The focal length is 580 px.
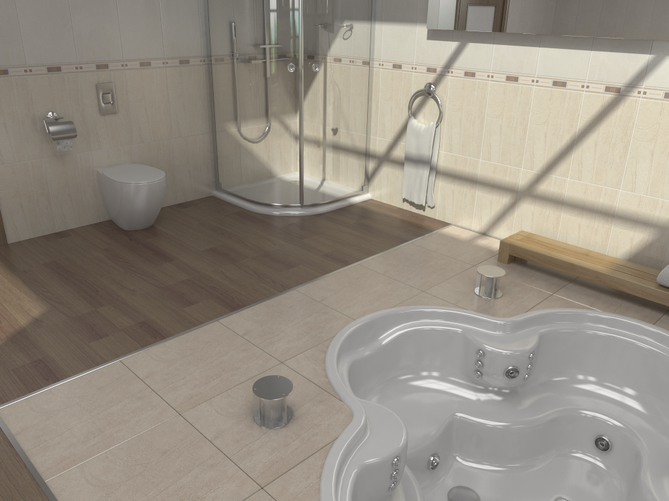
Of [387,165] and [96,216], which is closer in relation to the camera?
[96,216]

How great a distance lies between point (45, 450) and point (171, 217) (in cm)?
237

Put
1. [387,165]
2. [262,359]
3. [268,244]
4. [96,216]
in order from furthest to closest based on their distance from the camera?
[387,165]
[96,216]
[268,244]
[262,359]

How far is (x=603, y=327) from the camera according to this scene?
2.93 m

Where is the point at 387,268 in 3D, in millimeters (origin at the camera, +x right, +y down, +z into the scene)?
(315, 106, 3429)

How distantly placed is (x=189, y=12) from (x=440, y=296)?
2672mm

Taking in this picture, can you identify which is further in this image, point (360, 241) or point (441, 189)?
point (441, 189)

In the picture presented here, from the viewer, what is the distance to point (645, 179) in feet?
10.3

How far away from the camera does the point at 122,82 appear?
3882 mm

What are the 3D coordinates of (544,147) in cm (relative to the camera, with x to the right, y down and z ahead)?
(127, -62, 351)

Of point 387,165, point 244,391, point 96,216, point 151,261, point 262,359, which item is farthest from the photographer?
point 387,165

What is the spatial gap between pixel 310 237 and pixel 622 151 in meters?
1.93

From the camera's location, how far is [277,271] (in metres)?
3.36

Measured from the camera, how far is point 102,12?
366cm

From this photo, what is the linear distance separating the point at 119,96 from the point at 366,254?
198cm

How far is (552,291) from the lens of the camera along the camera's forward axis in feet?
10.4

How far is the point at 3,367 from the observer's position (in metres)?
2.44

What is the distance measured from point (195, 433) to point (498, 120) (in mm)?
2670

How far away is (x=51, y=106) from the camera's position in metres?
3.61

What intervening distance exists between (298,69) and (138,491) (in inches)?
114

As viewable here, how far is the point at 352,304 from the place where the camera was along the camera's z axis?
3.00 m

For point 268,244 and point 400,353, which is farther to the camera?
point 268,244

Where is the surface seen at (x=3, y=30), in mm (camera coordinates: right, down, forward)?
(-1893, -1261, 3314)
